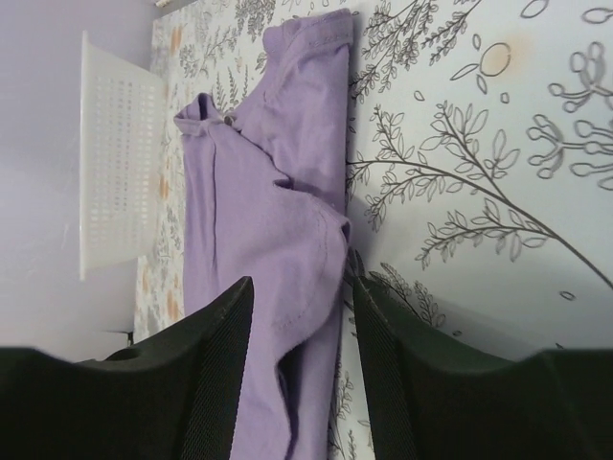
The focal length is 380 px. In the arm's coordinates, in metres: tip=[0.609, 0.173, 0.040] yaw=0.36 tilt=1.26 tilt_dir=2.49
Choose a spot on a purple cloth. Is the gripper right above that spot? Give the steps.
Purple cloth: pixel (264, 176)
Where the gripper would land: (322, 281)
Gap right in the picture ~ -0.063 m
Gap up in the picture ~ 0.056 m
Picture right, in the arm's axes = (cos(yaw), sin(yaw)) = (cos(0.36), sin(0.36)) = (0.936, 0.352)
Picture up, in the arm's axes = (-sin(yaw), cos(yaw)) = (-0.352, 0.936)
Move = gap right * picture right + gap up * picture up = -0.063 * (0.936, 0.352) + 0.056 * (-0.352, 0.936) = (-0.079, 0.030) m
New position = tip + move = (0.609, 0.173) + (-0.079, 0.030) = (0.530, 0.203) m
Length of the move = sqrt((-0.079)**2 + 0.030**2) = 0.085 m
Lined up (within 0.02 m)? 0.085 >= 0.02, so no
